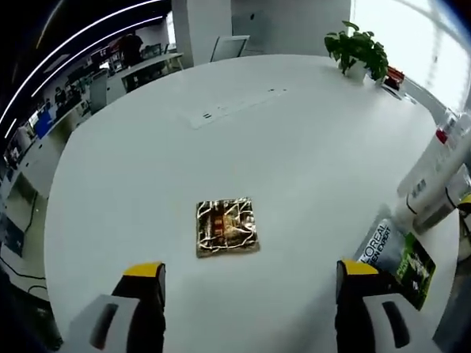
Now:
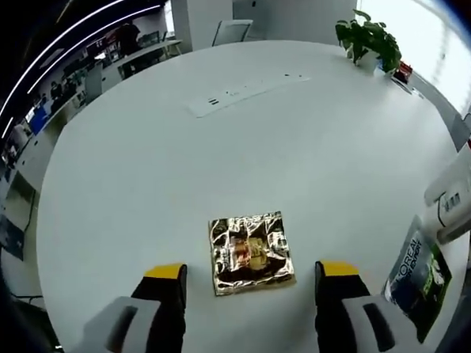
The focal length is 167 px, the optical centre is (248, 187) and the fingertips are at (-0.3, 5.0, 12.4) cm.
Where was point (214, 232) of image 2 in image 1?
[200, 210]
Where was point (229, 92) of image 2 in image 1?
[221, 107]
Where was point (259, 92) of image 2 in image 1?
[251, 105]
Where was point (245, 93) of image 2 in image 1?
[237, 107]
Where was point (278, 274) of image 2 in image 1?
[246, 242]
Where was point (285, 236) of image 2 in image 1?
[252, 214]
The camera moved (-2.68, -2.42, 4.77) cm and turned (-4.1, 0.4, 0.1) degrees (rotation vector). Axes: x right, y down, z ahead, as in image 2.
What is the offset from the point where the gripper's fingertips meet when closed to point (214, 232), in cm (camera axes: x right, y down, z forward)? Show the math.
In image 1: (200, 210)
Lens distortion: small
With the camera's turn undone = (200, 210) rotated by (4.1, -0.4, -0.1) degrees = (199, 198)
Parallax in y = 198 - 232 = -34 px
Pixels from centre = 198 - 187 = 11 px
Depth = (focal length * move down - pixels from centre * move ahead) / parallax = (167 * (-2.42) - 11 * 4.77) / (-34) = (-404.14 - 52.47) / (-34) = -456.61 / (-34) = 13.4 cm
Right of the camera ~ -2.9 cm
Down from the camera ~ 3.7 cm
Offset = (right, down, depth) - fingertips = (-2.9, 3.7, 13.4) - (-0.3, 5.0, 12.4) = (-2.6, -1.3, 1.0) cm
Between the fingers? maybe
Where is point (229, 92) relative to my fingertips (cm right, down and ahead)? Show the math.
In image 1: (221, 107)
Lens distortion: too large to triangulate
Depth ~ 26.8 cm
Right of the camera ~ -3.4 cm
Down from the camera ~ -17.3 cm
Offset = (right, down, depth) - fingertips = (-3.4, -17.3, 26.8) - (-0.3, 5.0, 12.4) = (-3.1, -22.3, 14.4) cm
Between the fingers? no
